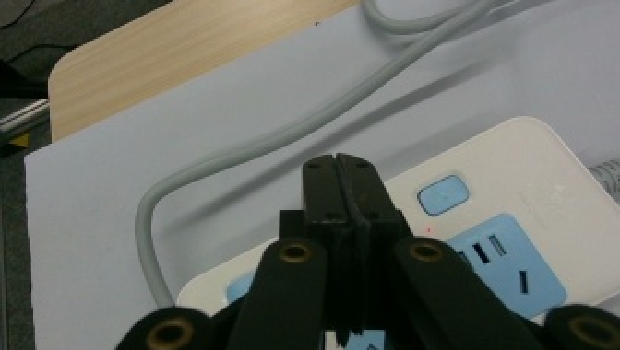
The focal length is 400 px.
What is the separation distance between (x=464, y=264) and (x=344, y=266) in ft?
0.074

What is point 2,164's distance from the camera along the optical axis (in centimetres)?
112.7

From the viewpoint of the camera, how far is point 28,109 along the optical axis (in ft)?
3.755

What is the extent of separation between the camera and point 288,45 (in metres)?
0.233

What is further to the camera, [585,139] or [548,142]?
[585,139]

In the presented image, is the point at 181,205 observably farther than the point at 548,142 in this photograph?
Yes

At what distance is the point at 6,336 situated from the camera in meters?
0.934

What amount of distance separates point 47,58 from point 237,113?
1364mm

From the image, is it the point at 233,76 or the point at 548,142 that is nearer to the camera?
the point at 548,142

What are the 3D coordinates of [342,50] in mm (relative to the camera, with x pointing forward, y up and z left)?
(224, 71, -18)

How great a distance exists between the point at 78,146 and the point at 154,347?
0.224 metres

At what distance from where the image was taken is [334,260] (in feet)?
0.261

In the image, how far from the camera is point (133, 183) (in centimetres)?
22.2

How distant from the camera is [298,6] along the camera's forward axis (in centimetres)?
27.0

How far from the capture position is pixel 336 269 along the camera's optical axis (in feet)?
0.262

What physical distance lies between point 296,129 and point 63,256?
14.6cm

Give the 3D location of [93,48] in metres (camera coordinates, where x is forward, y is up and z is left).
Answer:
(0.298, 0.097, 0.167)
